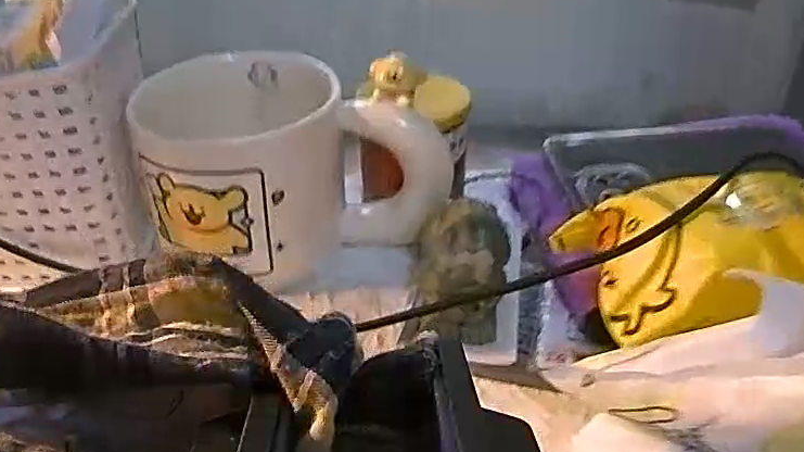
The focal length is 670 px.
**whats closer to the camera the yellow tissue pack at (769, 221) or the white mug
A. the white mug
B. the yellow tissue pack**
B.

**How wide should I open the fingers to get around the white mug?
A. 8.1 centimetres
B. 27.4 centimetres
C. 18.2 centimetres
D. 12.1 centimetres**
D.

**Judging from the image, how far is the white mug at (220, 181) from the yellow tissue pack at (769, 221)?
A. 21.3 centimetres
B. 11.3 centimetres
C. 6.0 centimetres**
A.

